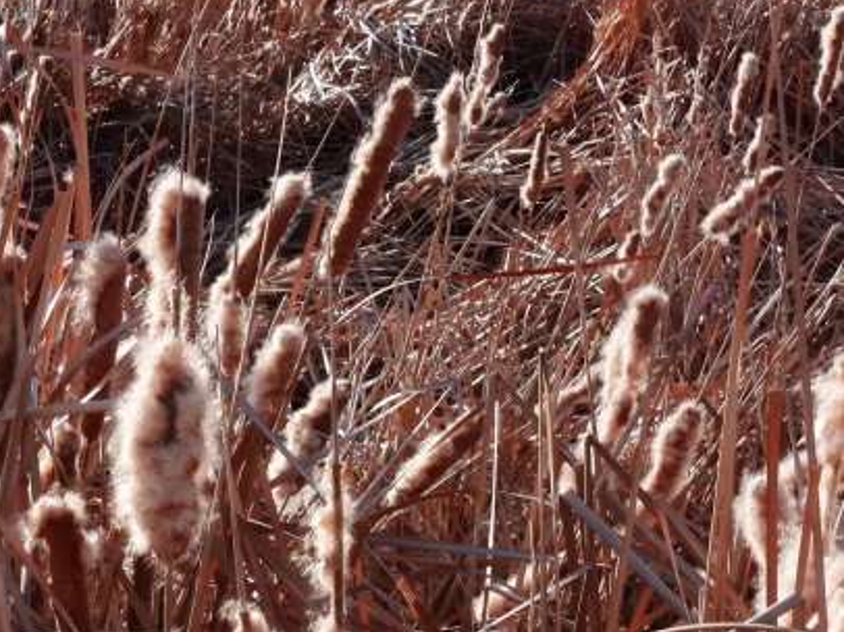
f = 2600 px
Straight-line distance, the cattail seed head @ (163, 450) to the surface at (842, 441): 1.9 feet.
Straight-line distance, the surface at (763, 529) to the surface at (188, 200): 1.9 feet.
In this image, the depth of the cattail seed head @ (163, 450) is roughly 5.8 feet.
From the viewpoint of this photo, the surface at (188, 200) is 7.1 feet away.
